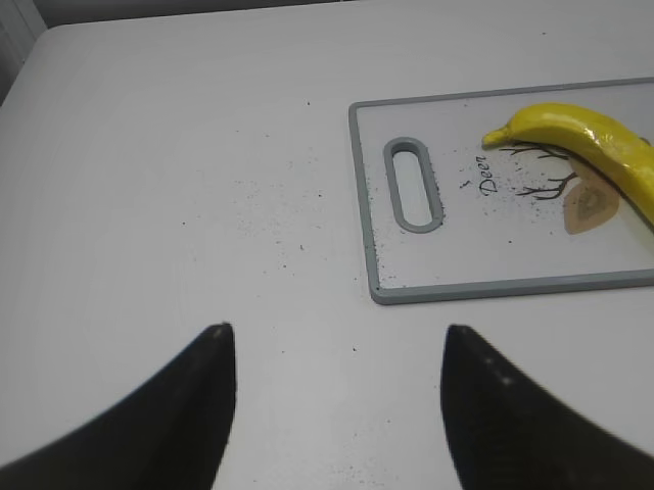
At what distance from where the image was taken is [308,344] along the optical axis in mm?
357

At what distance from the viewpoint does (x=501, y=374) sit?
0.329 ft

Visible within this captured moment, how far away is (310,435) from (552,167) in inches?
11.86

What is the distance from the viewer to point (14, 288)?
1.313 feet

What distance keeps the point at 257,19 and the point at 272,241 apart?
34.2cm

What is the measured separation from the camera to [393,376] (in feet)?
1.115

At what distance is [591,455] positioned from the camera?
6.9 cm

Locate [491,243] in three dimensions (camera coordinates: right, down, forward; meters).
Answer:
(0.127, 0.010, 0.395)

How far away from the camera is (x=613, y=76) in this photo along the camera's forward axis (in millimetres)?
518

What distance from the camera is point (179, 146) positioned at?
1.609 feet

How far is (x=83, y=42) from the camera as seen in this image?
0.612 metres

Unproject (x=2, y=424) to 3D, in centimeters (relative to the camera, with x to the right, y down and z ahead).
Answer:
(-21.7, 12.9, 33.4)

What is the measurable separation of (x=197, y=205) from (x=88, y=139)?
155mm

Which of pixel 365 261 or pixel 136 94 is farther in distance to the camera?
pixel 136 94

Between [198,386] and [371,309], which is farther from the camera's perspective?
[371,309]

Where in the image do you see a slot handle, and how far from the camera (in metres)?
(412, 184), 0.440 metres

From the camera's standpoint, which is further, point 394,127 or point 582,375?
point 394,127

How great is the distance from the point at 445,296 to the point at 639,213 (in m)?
0.177

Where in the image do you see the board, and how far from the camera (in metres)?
(491, 291), 0.370 metres
